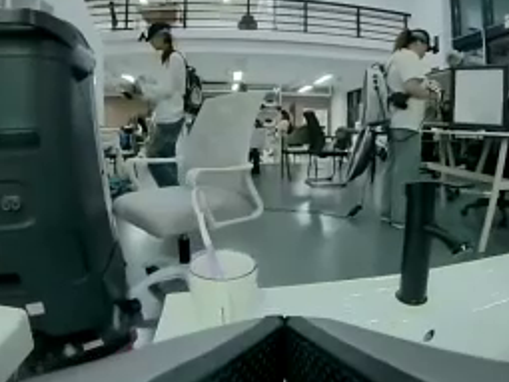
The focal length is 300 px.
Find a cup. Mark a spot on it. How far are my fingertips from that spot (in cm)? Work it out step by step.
Where the fingertips would meet: at (302, 317), depth ≈ 11.0 cm
Cup: at (216, 295), depth ≈ 28.4 cm
Forward = object depth - fingertip depth = 28.4 - 11.0 = 17.4 cm
Right of the fingertips ≈ -7.3 cm
Down from the fingertips ≈ 6.2 cm
Distance = √(forward² + right² + down²) = √(17.4² + (-7.3)² + 6.2²) = 19.9 cm
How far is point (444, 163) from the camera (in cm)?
245.5
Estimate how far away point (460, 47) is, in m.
5.115
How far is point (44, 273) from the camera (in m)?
0.649
